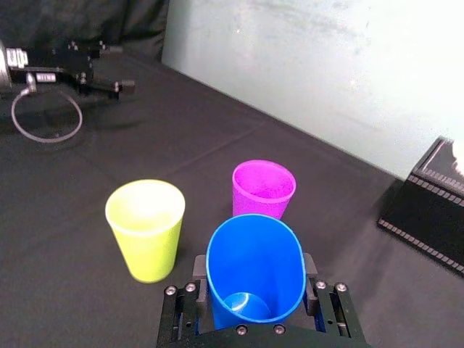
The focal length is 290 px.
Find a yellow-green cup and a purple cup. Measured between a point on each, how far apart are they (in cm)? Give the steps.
Yellow-green cup: pixel (143, 210), depth ≈ 26.7 cm
Purple cup: pixel (264, 185), depth ≈ 32.8 cm
Difference in the image plane ≈ 12.2 cm
Depth difference = 32.8 - 26.7 = 6.1 cm
Straight-line distance = √(difference in the image plane² + depth difference²) = √(12.2² + 6.1²) = 13.6 cm
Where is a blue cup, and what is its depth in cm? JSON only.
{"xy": [255, 261], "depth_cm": 19.3}
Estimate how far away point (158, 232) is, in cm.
21.6
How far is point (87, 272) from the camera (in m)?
0.27
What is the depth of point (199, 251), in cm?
30.8
